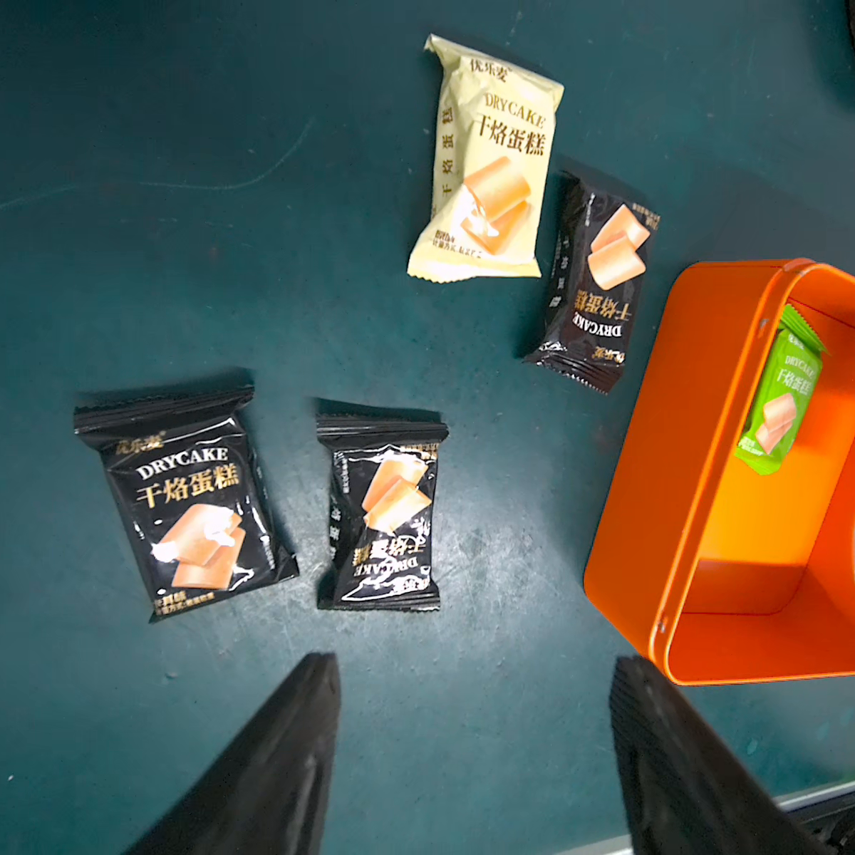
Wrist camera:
> Say the black cookie packet seen at (606, 229) is blown leftward. Does it drift toward the edge or the middle of the image?
the middle
> Is the claim 'the green packet seen at (791, 372) is nearer the camera than the pale yellow packet seen at (496, 102)' true?
no
> Which direction in the camera image, right or left, would you advise sending the gripper so it ends up nearer the black cookie packet seen at (606, 229)?
right
> Suppose a leash fixed at the camera lets a toy go as far as the green packet seen at (791, 372) at most. Could the toy get to the pale yellow packet seen at (496, 102)?
yes
> Which vertical line of a 3x3 composition grid lies farther from the green packet seen at (791, 372): left or right?
left
> If we cropped this photo down to only its left half, would the green packet seen at (791, 372) still be in it?
no
